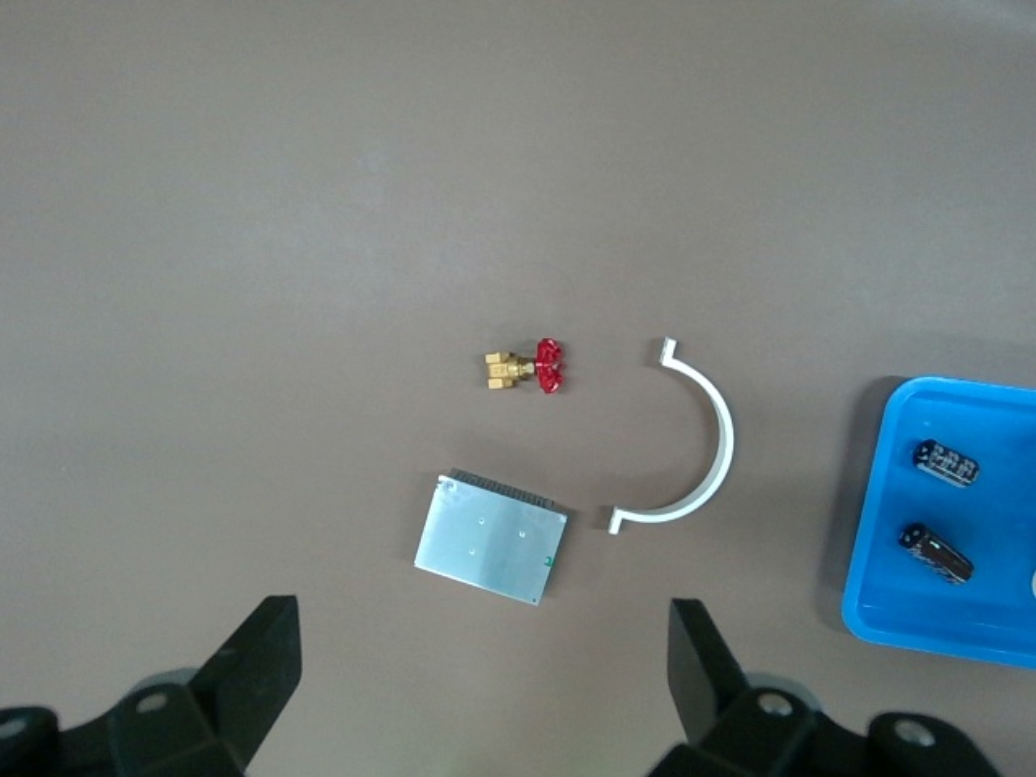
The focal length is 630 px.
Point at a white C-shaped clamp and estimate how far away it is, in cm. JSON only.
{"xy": [685, 505], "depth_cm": 60.5}
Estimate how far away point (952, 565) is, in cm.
58.8
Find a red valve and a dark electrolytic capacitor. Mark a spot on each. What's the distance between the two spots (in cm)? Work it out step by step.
Red valve: at (547, 352), depth ≈ 58.0 cm
Dark electrolytic capacitor: at (926, 546), depth ≈ 58.8 cm
Difference in the image plane ≈ 40.3 cm
Depth difference = 58.8 − 58.0 = 0.8 cm
Straight-line distance = √(difference in the image plane² + depth difference²) = √(40.3² + 0.8²) = 40.3 cm
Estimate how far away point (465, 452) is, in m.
0.640
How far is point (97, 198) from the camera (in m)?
0.633
